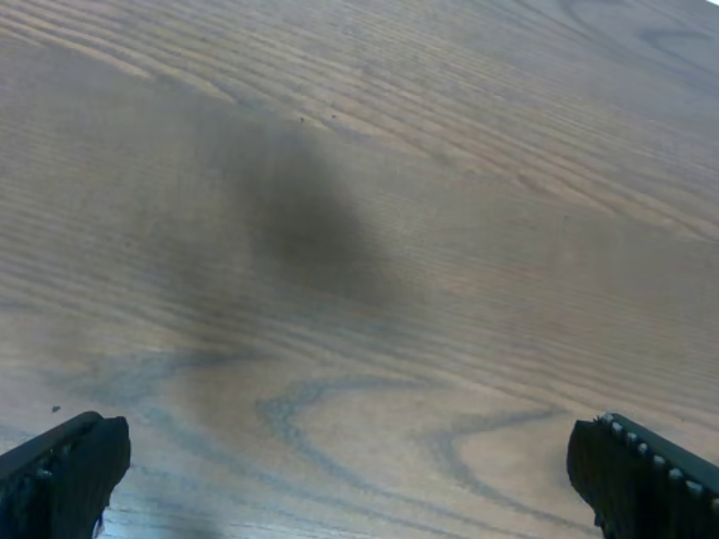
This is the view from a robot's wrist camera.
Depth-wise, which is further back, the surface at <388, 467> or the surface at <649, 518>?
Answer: The surface at <388, 467>.
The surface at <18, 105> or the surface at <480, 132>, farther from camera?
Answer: The surface at <480, 132>.
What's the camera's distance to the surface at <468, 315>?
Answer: 36.1 cm.
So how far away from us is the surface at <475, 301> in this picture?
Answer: 36.7 cm.
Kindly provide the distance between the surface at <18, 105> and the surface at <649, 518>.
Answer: 39.5 cm.
